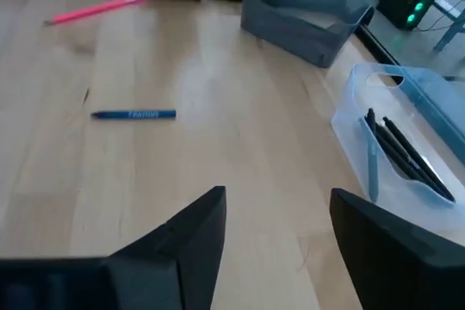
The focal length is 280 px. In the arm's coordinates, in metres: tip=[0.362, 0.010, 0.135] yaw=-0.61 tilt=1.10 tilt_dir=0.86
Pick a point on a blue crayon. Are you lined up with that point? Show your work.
Blue crayon: at (122, 114)
Where the gripper would land, going straight down: (229, 301)
Gap right in the image ≈ -0.130 m
Gap up in the image ≈ 0.177 m
Image right, in the arm's axes = (cos(yaw), sin(yaw)) = (cos(-0.61), sin(-0.61)) = (0.820, -0.573)
Image up, in the arm's axes = (-sin(yaw), cos(yaw)) = (0.573, 0.820)
Move = gap right × image right + gap up × image up = -0.130 × (0.820, -0.573) + 0.177 × (0.573, 0.820) = (-0.005, 0.220) m
Goal = tip + move = (0.362, 0.010) + (-0.005, 0.220) = (0.357, 0.230) m
Distance to move = √((-0.005)² + 0.220²) = 0.220 m
Lined up (within 0.02 m)? 0.220 ≥ 0.02, so no
